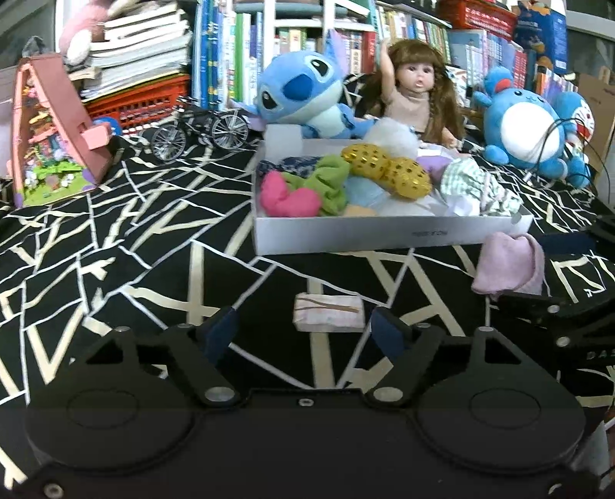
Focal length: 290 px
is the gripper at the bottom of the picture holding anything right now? it doesn't look like it's gripping anything; its jaws are open with a small pale bundle just ahead between them.
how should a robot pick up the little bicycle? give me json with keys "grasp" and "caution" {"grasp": "pinch the main frame gently from above", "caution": "avoid squeezing the thin wheels and spokes"}
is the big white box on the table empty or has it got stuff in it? it's full of colourful, soft-looking fabric items.
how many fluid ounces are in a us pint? 16 fluid ounces
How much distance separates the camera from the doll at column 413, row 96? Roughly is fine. approximately 44 centimeters
